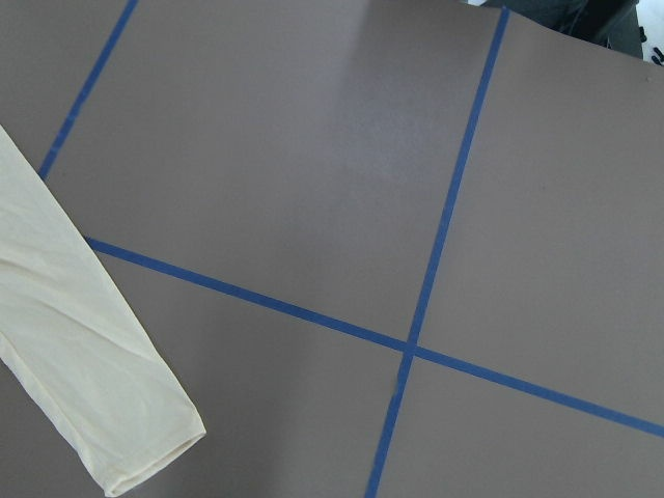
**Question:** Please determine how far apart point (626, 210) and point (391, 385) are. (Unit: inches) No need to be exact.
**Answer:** About 12 inches, straight-line.

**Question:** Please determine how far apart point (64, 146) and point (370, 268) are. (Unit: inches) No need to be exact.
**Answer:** About 13 inches, straight-line.

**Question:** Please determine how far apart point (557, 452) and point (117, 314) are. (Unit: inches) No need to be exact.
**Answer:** About 17 inches, straight-line.

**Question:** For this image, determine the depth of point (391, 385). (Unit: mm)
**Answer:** Approximately 440 millimeters.

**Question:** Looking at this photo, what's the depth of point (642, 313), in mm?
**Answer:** Its depth is about 464 millimeters.

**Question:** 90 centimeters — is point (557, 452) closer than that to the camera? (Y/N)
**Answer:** Y

